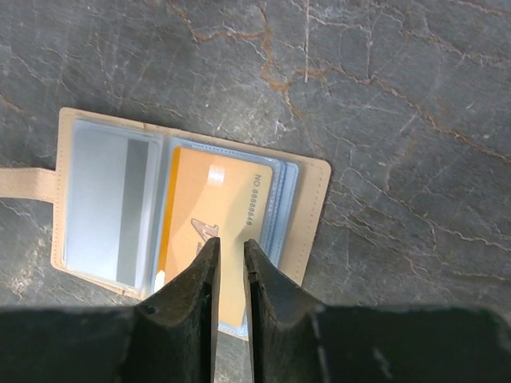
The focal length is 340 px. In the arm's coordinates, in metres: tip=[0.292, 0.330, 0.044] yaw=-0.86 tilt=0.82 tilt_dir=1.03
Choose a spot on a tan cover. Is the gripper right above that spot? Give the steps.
Tan cover: at (15, 183)
Going straight down, the gripper lands at: (242, 237)
Offset right in the image ≈ -0.166 m
Offset up in the image ≈ 0.025 m
Image right, in the arm's axes = (cos(yaw), sin(yaw)) = (cos(-0.86), sin(-0.86)) = (0.652, -0.758)
Image up, in the arm's axes = (-sin(yaw), cos(yaw)) = (0.758, 0.652)
Move = offset right · image right + offset up · image up = -0.166 · (0.652, -0.758) + 0.025 · (0.758, 0.652) = (-0.089, 0.142) m
Goal = tip + move = (0.292, 0.330) + (-0.089, 0.142) = (0.203, 0.472) m
Length of the move = √((-0.089)² + 0.142²) = 0.168 m
Lined up (within 0.02 m)? 0.168 ≥ 0.02, so no
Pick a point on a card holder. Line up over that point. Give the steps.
Card holder: at (123, 173)
Going straight down, the gripper lands at: (242, 237)
Offset right in the image ≈ -0.076 m
Offset up in the image ≈ 0.031 m
Image right, in the arm's axes = (cos(yaw), sin(yaw)) = (cos(-0.86), sin(-0.86)) = (0.652, -0.758)
Image up, in the arm's axes = (-sin(yaw), cos(yaw)) = (0.758, 0.652)
Move = offset right · image right + offset up · image up = -0.076 · (0.652, -0.758) + 0.031 · (0.758, 0.652) = (-0.026, 0.078) m
Goal = tip + move = (0.292, 0.330) + (-0.026, 0.078) = (0.266, 0.408) m
Length of the move = √((-0.026)² + 0.078²) = 0.082 m
Lined up to begin with (within 0.02 m)? 0.082 ≥ 0.02, so no
